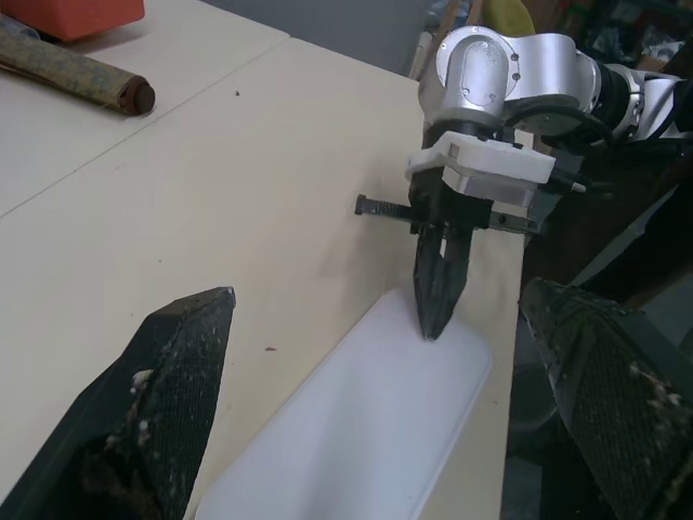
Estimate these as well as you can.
range to pixel (488,171): 221 mm
pixel (517,262) z distance from camera: 418 mm
depth at pixel (316,340): 290 mm
distance to pixel (510,286) minus distance to pixel (421,466): 148 mm
